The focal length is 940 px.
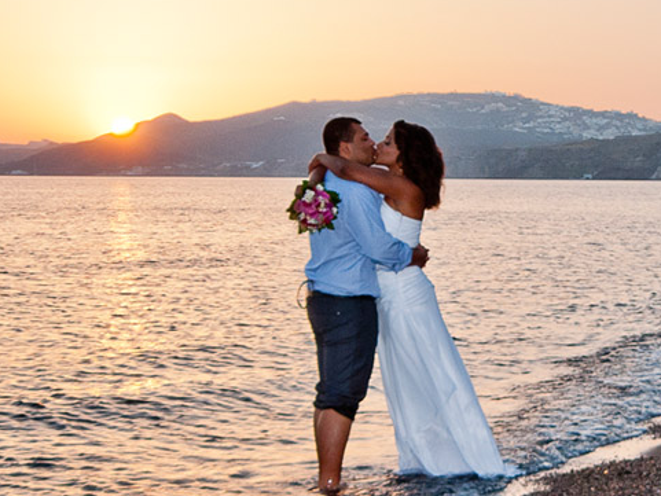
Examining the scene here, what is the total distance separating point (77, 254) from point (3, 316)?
1689cm

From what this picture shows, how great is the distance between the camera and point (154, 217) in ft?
221

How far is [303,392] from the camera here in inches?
418

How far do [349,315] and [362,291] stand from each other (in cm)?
16

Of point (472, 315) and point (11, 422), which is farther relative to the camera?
point (472, 315)

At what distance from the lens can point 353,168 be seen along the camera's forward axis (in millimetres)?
5600

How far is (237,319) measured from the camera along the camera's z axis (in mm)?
16958

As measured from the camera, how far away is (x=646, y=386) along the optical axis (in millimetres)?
9803

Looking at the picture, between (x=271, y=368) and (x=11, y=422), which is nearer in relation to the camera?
(x=11, y=422)

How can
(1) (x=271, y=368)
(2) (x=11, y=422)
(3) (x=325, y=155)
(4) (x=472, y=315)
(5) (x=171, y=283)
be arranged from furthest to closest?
1. (5) (x=171, y=283)
2. (4) (x=472, y=315)
3. (1) (x=271, y=368)
4. (2) (x=11, y=422)
5. (3) (x=325, y=155)

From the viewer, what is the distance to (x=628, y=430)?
7.80 metres

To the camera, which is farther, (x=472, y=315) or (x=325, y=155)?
(x=472, y=315)

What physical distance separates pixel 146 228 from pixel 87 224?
613 centimetres

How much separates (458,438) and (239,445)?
248 centimetres

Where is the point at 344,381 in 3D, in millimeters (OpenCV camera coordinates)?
(87, 837, 5904)

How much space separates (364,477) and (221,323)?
9964mm

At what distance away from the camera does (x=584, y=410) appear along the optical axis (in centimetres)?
883

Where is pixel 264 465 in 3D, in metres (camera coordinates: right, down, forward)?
(-0.52, 1.72, 7.46)

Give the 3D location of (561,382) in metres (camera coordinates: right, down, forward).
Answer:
(2.62, 1.53, 10.61)

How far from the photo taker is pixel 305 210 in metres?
5.56

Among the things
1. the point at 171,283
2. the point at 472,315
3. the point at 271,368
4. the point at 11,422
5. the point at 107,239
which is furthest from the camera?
the point at 107,239

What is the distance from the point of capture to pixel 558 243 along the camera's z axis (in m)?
37.7

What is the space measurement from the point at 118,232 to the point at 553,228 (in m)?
22.9
